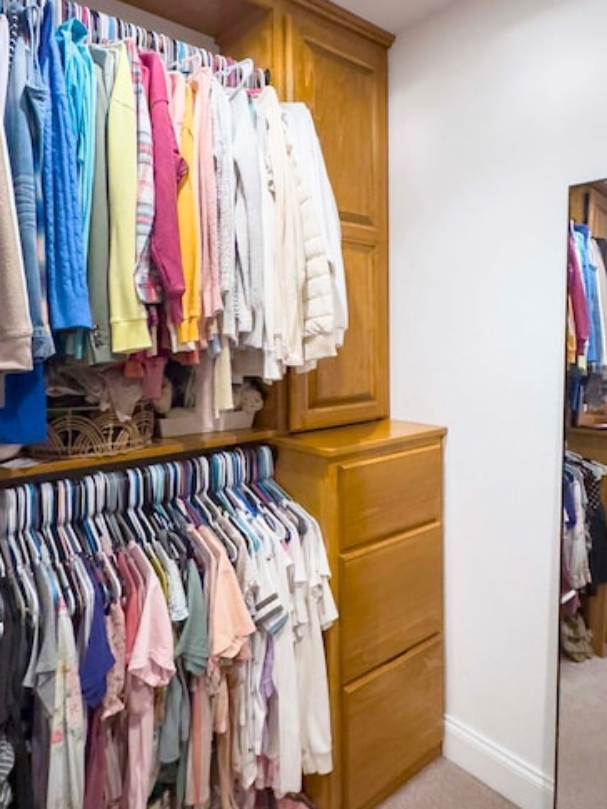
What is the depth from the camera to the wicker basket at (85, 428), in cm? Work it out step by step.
Edge pixels: (30, 447), (150, 444)
True size across the line of sight ≈ 30.5 cm
Apparent size = √((150 - 30)² + (447 - 444)²) = 120 px
Focal length ≈ 570 px
Distance = focal length × true size / apparent size = 570 × 30.5 / 120 = 144.9 cm
